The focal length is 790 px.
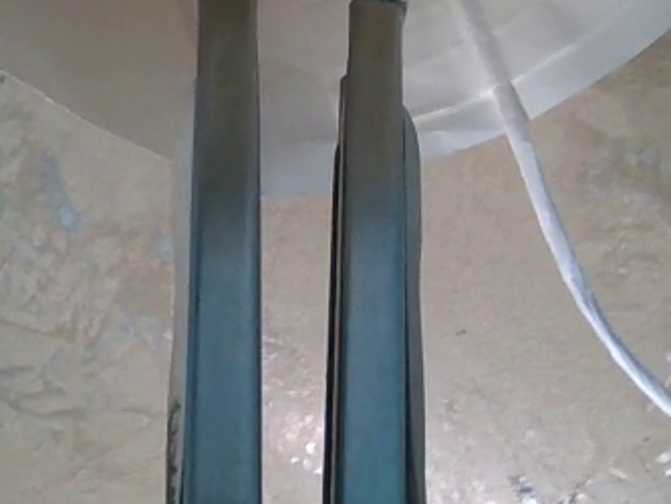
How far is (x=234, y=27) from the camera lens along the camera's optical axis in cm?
9.4

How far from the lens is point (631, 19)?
216 millimetres

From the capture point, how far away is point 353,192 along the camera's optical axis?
0.290 ft

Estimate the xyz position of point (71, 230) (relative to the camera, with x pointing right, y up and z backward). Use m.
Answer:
(-0.102, 0.008, -0.299)

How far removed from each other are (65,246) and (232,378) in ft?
0.796

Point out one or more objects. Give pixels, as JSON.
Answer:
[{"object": "white cord handle", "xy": [589, 311]}]

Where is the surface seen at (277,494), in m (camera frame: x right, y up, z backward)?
(-0.021, -0.086, -0.275)

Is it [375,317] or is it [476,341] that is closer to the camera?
[375,317]

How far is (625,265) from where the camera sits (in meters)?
0.225

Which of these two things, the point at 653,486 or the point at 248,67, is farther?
the point at 653,486

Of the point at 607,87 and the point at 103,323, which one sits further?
the point at 103,323

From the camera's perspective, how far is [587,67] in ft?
0.728

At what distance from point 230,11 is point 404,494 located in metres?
0.059

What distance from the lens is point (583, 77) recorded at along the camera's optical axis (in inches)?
8.79

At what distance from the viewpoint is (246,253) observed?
0.272 ft

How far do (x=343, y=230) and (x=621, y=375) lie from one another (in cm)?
16.7

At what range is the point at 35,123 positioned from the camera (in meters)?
0.301

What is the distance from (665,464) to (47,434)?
229 millimetres
